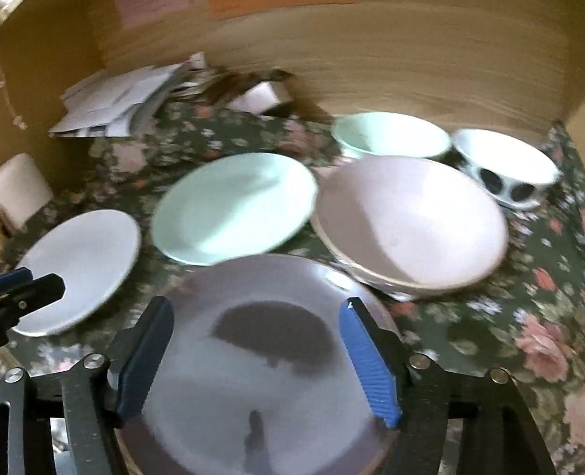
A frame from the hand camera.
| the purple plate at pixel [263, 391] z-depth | 17 cm |
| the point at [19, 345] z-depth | 21 cm |
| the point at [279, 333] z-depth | 20 cm |
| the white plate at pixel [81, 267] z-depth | 28 cm |
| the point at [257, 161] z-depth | 37 cm |
